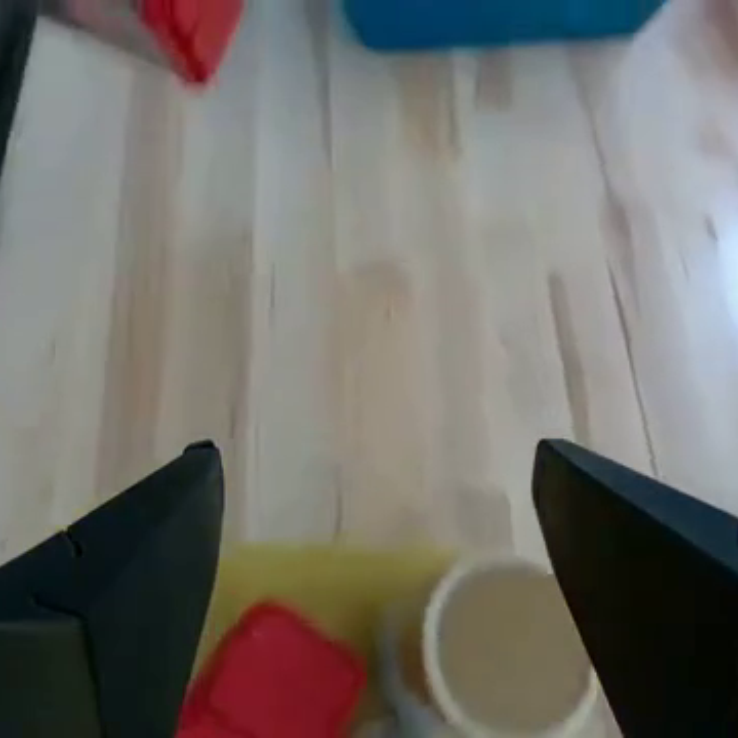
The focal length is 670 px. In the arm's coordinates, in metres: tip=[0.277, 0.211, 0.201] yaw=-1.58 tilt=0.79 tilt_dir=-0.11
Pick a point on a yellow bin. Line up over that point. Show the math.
Yellow bin: pixel (335, 564)
Going straight down, the gripper lands at: (311, 592)
Error right in the image ≈ 0.011 m
Error up in the image ≈ 0.013 m
Image right, in the arm's axes = (cos(yaw), sin(yaw)) = (cos(-1.58), sin(-1.58)) = (-0.009, -1.000)
Image up, in the arm's axes = (-sin(yaw), cos(yaw)) = (1.000, -0.009)
Move = error right × image right + error up × image up = 0.011 × (-0.009, -1.000) + 0.013 × (1.000, -0.009) = (0.013, -0.011) m
Target = tip + move = (0.277, 0.211) + (0.013, -0.011) = (0.290, 0.200) m
Length of the move = √(0.013² + (-0.011)²) = 0.017 m
Lined up already (within 0.02 m)? 0.017 < 0.02, so yes
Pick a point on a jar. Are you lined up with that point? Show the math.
Jar: pixel (503, 646)
Going straight down, the gripper lands at: (311, 592)
Error right in the image ≈ 0.053 m
Error up in the image ≈ -0.023 m
Image right, in the arm's axes = (cos(yaw), sin(yaw)) = (cos(-1.58), sin(-1.58)) = (-0.009, -1.000)
Image up, in the arm's axes = (-sin(yaw), cos(yaw)) = (1.000, -0.009)
Move = error right × image right + error up × image up = 0.053 × (-0.009, -1.000) + (-0.023) × (1.000, -0.009) = (-0.023, -0.053) m
Target = tip + move = (0.277, 0.211) + (-0.023, -0.053) = (0.254, 0.158) m
Length of the move = √((-0.023)² + (-0.053)²) = 0.058 m
Lined up (within 0.02 m)? 0.058 ≥ 0.02, so no
